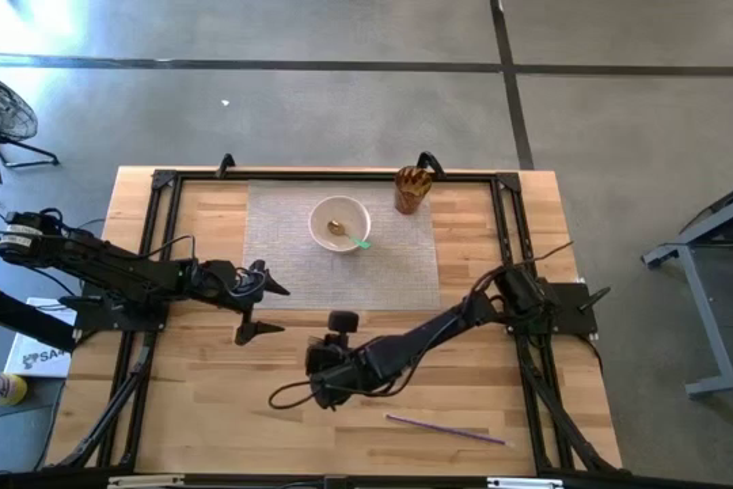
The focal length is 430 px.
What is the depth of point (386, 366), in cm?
72.0
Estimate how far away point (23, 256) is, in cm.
68.6
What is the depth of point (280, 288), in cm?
95.9
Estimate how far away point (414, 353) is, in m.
0.71
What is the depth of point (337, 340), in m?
0.88
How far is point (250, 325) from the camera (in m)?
0.87
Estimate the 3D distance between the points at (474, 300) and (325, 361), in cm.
31.0
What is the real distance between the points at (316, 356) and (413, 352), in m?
0.20
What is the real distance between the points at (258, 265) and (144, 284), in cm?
23.2
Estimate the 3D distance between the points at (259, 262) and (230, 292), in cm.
9.9
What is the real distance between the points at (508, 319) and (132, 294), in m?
0.72
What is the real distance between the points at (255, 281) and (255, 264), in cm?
9.2
